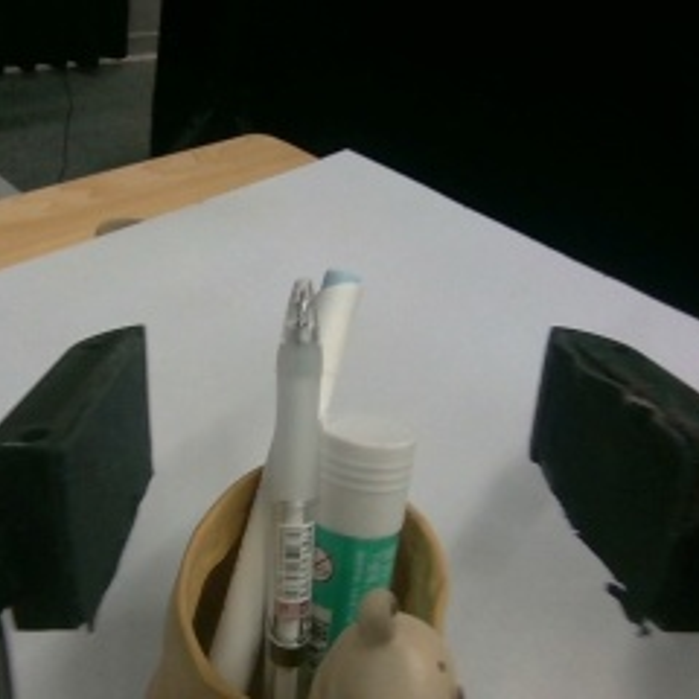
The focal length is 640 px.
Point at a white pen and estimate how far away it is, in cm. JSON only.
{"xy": [292, 470], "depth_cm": 16.2}
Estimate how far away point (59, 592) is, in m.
0.075
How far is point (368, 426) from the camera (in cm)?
16.4
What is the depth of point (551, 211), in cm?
106.9
